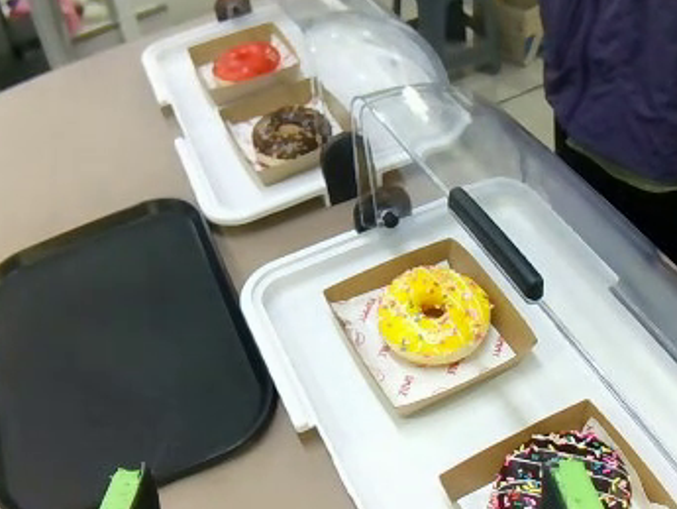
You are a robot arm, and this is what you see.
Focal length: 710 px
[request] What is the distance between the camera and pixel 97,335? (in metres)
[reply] 0.662
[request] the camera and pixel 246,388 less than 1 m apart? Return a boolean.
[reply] true
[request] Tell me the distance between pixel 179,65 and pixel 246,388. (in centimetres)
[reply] 58.9
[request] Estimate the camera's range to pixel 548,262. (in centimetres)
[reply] 62.6
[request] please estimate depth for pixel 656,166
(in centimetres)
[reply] 67.9
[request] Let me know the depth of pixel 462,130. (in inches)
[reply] 23.6
